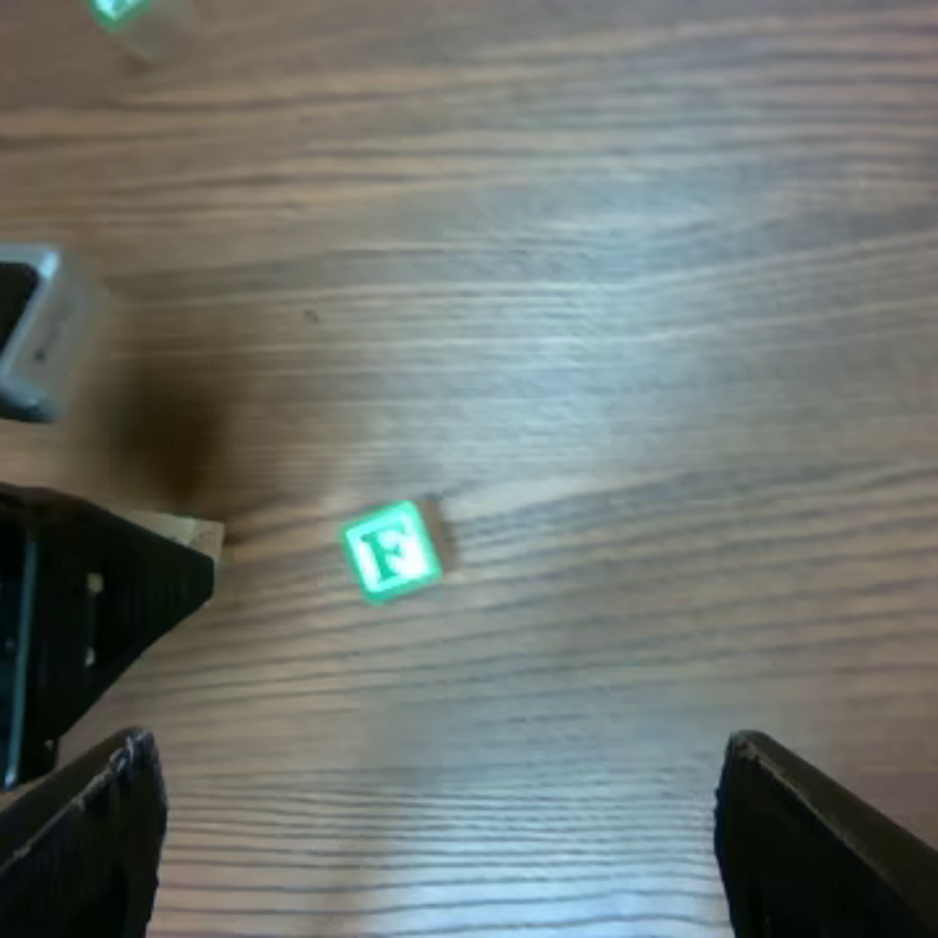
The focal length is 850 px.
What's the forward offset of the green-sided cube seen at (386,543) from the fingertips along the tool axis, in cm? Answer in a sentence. In the gripper's forward direction, the gap from the tips to the green-sided cube seen at (386,543) measures 19.0 cm.
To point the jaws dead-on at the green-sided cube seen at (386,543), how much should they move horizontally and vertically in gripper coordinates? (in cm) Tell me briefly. Shift 1.9 cm left and 7.8 cm down.
